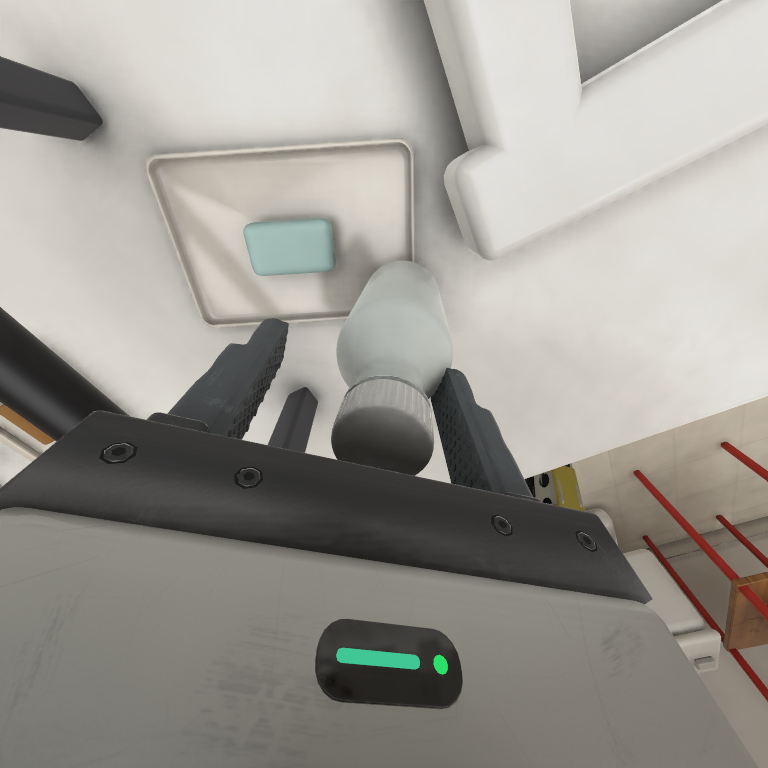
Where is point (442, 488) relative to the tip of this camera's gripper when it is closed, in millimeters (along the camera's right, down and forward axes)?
(21, 32, -83)

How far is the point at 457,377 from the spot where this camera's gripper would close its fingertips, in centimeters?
4.4

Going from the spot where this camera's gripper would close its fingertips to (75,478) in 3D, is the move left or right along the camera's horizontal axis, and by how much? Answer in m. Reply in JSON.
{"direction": "left", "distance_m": 0.037}

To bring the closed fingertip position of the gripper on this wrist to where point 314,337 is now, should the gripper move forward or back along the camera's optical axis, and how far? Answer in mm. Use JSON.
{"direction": "forward", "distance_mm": 138}

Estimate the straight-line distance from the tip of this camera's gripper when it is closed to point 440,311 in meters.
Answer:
0.050

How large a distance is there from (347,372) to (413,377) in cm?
3.6

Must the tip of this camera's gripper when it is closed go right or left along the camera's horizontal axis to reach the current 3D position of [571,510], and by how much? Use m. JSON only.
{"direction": "right", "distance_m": 0.054}

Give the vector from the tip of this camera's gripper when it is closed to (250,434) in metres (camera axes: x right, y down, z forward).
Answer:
(-0.136, 0.065, 0.195)

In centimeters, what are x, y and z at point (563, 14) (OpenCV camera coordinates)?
(7.9, -16.2, 14.0)

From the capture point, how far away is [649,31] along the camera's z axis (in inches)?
7.02

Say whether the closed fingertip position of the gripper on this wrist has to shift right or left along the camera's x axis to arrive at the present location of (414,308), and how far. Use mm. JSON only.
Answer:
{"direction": "right", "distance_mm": 23}

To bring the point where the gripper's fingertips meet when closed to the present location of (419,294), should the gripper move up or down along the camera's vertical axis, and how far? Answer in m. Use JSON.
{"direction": "up", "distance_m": 0.036}

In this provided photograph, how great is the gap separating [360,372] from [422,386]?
0.086 feet

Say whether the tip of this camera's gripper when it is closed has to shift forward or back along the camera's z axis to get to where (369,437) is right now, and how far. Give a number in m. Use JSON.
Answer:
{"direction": "back", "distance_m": 0.050}

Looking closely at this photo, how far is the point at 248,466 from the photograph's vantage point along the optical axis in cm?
5.8

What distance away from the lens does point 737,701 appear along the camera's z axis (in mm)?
1487

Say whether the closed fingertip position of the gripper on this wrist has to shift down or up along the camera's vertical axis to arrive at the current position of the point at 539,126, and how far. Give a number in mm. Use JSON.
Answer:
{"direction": "up", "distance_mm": 119}

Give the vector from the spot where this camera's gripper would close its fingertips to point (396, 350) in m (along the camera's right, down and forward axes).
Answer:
(0.014, -0.004, -0.021)

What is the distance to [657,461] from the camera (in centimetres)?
165.0

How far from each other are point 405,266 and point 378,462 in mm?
155
